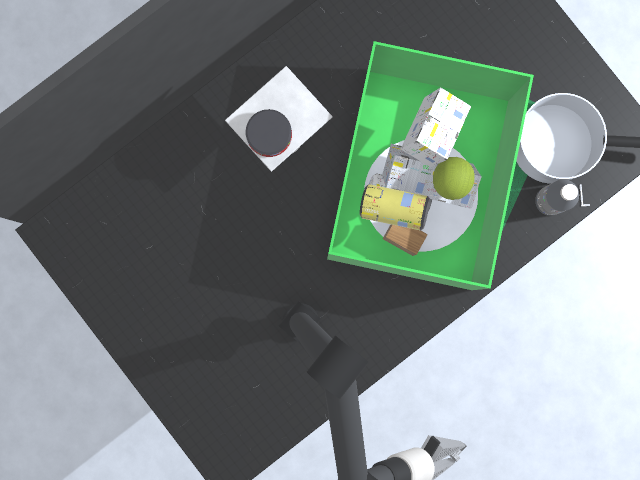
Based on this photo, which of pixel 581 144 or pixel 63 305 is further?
pixel 63 305

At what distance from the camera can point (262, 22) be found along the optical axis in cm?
211.9

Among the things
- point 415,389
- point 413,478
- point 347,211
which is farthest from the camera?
point 415,389

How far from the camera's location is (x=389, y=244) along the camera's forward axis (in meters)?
2.044

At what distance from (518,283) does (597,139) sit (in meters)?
0.760

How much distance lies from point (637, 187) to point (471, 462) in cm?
86.5

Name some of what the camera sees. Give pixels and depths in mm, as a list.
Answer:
- bottle (557, 197): 1919 mm
- box (436, 127): 1830 mm

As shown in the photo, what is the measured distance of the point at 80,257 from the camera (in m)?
2.044

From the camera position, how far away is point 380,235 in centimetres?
204.5

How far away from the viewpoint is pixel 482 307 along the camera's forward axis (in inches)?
106.37

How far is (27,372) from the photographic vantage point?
8.816ft

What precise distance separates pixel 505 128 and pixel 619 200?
833mm

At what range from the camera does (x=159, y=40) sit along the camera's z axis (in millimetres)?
1779

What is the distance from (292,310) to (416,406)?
0.900m

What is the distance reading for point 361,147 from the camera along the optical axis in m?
2.057

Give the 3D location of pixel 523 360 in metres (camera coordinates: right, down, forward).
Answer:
(0.544, 0.322, 2.693)

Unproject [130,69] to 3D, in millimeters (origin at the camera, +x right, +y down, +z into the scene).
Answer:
(-340, -306, 1809)

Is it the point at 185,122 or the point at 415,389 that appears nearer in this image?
the point at 185,122
